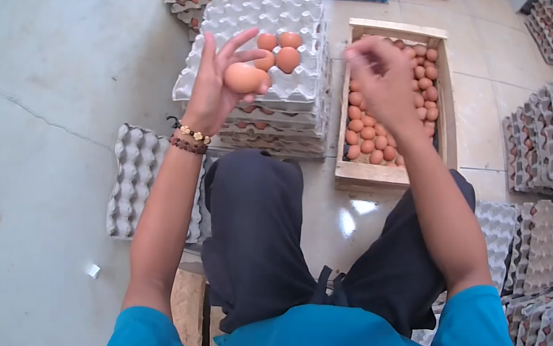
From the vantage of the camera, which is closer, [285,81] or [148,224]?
[148,224]

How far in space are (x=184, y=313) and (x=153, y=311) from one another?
47.1cm

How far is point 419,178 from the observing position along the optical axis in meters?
0.289

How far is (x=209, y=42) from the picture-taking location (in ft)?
0.915

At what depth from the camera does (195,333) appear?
620 millimetres

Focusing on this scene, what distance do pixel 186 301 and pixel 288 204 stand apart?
482mm

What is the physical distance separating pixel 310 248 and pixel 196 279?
354mm

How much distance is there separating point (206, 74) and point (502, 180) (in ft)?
3.381

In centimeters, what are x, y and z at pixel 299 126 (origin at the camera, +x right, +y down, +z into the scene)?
(5.1, -10.1, 56.6)

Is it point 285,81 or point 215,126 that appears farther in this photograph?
point 285,81

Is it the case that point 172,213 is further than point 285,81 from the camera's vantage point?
No

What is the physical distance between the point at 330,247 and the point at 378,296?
15.12 inches

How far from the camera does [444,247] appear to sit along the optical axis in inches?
10.86

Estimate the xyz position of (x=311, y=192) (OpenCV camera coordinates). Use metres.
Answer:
(0.110, 0.063, 0.823)

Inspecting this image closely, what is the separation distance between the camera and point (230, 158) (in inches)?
15.16

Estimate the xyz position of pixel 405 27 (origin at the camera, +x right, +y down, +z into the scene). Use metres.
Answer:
(0.429, -0.479, 0.691)

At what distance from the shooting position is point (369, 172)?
607 millimetres

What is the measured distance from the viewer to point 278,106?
1.635ft

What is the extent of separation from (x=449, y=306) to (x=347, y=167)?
1.417ft

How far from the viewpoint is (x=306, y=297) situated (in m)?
0.438

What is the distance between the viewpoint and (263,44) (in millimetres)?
459
